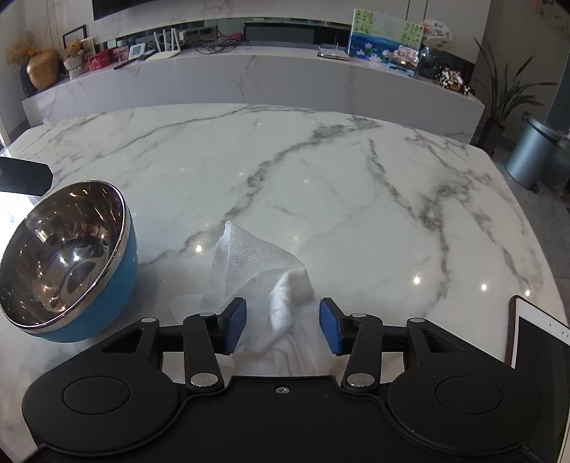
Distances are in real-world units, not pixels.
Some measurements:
[INFO] distance from the spot at 64,154 to the spot at 94,128: 0.086 m
[INFO] estimated depth of the router near 162,55: 1.132 m
[INFO] measured depth of the long marble counter near 249,82: 1.190 m
[INFO] distance the white paper towel near 264,264 to the router near 162,55: 1.584 m
